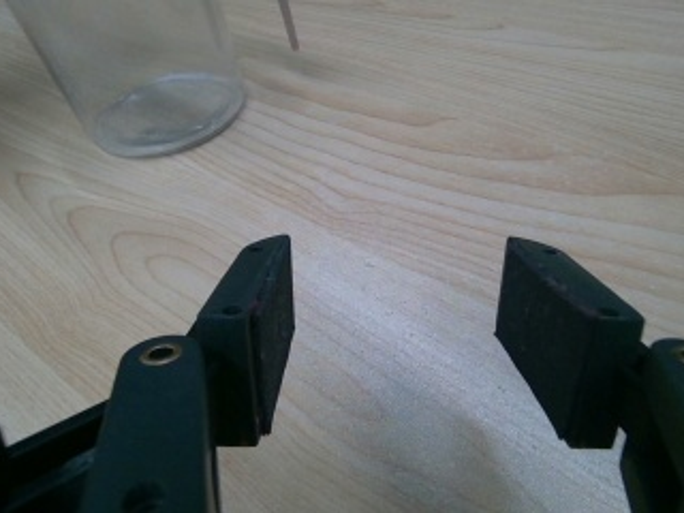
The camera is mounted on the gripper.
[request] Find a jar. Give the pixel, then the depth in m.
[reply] <150, 97>, 0.183 m
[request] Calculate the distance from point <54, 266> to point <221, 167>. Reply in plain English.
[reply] Best guess: 0.074 m.
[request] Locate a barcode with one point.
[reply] I don't see any barcode in this image.
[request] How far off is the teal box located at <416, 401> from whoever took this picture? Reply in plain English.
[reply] I don't see a teal box.
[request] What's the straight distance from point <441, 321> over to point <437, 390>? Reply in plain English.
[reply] I get 0.022 m.
